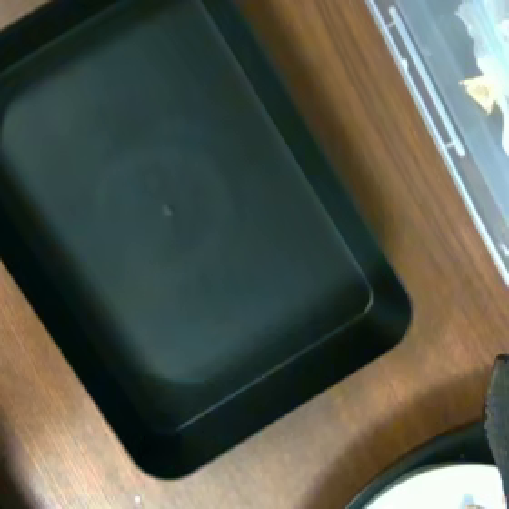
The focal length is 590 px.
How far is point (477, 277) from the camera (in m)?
0.387
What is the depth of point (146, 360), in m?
0.375
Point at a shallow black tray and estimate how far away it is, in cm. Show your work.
Position in the image: (113, 128)
Opposite edges: (42, 10), (288, 409)
Span in pixels = √((288 − 42)² + (409 − 10)²) = 469 px
True span ≈ 27.9 cm
Distance from the camera = focal length × true span / span in pixels = 590 × 27.9 / 469 = 35.1 cm
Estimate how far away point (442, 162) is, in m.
0.381
